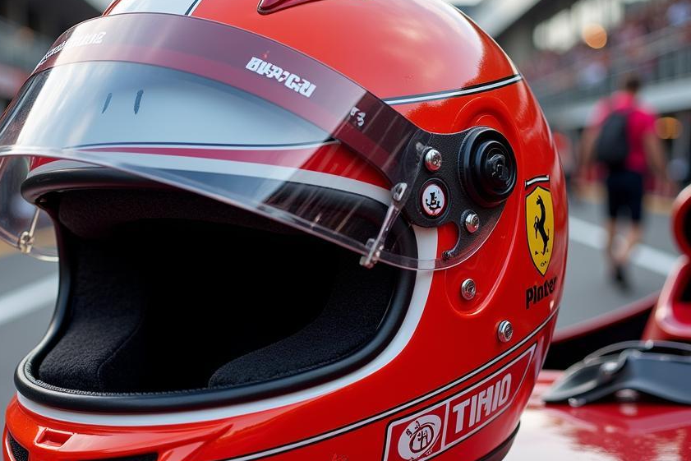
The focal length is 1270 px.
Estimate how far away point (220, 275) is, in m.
0.729
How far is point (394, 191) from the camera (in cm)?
53.6
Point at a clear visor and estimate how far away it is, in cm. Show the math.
Pixel: (202, 131)
Edge pixels: (4, 115), (421, 153)
Apparent size = sqrt((421 - 4)^2 + (153 - 115)^2) = 419 px
Physical size: about 17.7 cm
Depth = focal length * physical size / apparent size = 1270 * 17.7 / 419 = 53.6 cm
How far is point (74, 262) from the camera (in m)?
0.678
